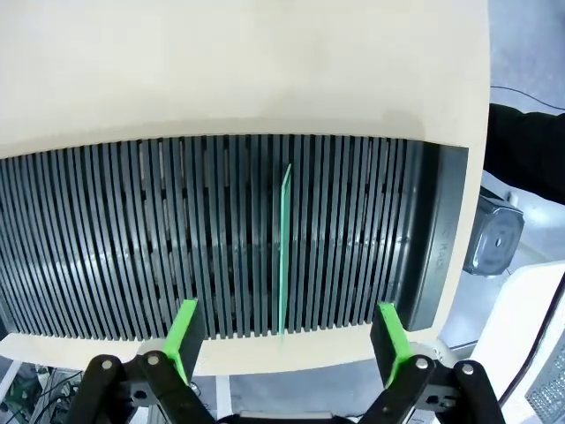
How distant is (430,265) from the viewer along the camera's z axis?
0.26 meters

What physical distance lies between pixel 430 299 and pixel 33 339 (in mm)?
434

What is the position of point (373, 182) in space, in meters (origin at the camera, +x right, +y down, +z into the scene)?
(0.075, -0.032, 0.250)

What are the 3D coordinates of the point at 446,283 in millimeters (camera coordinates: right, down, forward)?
(194, 74, 333)

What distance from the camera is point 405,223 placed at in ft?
0.88

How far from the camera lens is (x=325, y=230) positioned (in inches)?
10.22

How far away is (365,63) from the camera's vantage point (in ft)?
0.78

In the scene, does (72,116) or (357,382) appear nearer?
(72,116)

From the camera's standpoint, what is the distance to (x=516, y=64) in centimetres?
117.1

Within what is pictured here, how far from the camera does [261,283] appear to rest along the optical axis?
0.860 feet

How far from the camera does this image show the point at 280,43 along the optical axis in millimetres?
222

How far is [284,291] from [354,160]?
0.12m

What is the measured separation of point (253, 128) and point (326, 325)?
192mm

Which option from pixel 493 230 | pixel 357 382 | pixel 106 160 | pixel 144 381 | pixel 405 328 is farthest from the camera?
pixel 357 382

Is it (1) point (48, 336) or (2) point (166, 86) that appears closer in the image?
(2) point (166, 86)

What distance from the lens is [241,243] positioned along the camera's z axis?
0.813 feet

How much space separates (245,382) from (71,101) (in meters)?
1.61
